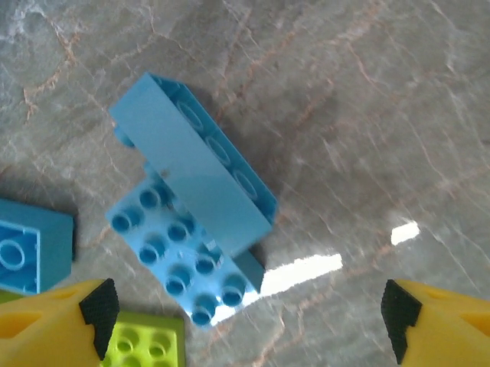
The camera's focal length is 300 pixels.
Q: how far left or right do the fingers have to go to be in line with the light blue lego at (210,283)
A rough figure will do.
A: left: 15 millimetres
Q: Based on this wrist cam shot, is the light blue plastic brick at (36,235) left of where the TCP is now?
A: yes
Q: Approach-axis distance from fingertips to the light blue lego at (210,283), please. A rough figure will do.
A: roughly 20 millimetres
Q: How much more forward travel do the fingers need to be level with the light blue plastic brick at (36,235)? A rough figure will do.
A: roughly 38 millimetres
